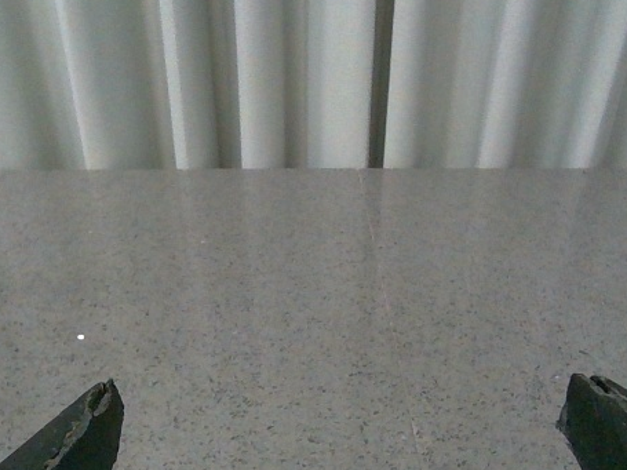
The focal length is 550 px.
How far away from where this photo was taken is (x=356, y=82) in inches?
25.18

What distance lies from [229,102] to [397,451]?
493 millimetres

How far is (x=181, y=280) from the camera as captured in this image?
17.03 inches

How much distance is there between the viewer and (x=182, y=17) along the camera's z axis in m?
0.604

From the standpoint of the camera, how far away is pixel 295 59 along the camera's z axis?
643 mm

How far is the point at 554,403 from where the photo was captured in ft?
1.032

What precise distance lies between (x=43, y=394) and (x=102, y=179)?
0.381 m

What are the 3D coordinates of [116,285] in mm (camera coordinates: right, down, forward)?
(-155, 40, 422)

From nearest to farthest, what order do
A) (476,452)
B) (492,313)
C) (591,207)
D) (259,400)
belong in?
(476,452), (259,400), (492,313), (591,207)

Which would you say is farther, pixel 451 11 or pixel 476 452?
pixel 451 11

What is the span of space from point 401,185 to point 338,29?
184mm

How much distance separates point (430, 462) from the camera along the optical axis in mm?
273

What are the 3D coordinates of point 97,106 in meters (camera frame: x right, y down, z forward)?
(-0.252, -0.149, 0.635)

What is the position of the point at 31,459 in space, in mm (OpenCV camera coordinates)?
(-39, 31, 72)

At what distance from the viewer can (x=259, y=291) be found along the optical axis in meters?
0.419

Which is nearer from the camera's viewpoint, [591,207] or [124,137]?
[591,207]

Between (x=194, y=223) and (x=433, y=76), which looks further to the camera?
(x=433, y=76)

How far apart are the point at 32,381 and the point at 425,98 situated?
0.517 meters

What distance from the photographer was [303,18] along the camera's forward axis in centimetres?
62.6

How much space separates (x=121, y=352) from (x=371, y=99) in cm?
43.6

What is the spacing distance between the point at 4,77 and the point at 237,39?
0.276m

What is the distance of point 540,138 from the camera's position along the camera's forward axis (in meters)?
0.694

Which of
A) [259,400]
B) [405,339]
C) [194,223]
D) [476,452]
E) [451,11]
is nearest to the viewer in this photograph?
[476,452]
